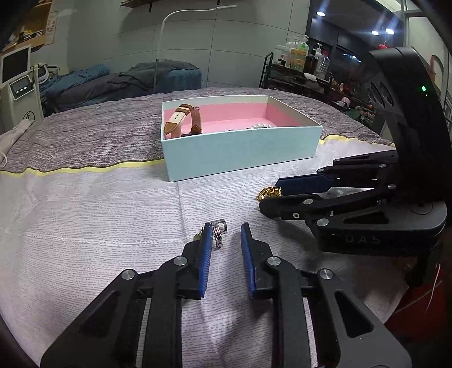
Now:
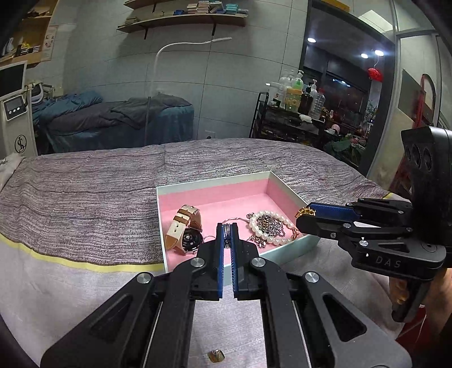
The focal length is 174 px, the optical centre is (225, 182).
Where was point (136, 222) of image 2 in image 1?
[141, 137]
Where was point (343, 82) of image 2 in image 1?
[354, 57]
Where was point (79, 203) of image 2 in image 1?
[89, 131]
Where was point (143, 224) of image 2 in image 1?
[147, 137]
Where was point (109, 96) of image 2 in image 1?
[116, 68]
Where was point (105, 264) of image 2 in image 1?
[106, 166]
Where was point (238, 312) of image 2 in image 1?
[233, 195]
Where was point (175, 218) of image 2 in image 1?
[176, 110]
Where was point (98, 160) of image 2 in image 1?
[108, 106]
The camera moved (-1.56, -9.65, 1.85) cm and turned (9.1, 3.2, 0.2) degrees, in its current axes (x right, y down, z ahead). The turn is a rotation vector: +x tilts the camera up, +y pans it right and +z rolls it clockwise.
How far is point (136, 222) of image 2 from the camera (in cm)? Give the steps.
Match in image 1: (141, 137)
Lens distortion: too large to triangulate
Depth ~ 23.9 cm
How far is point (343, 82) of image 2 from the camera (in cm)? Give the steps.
Match in image 1: (354, 57)
Lens distortion: too large to triangulate
Depth ~ 326.8 cm
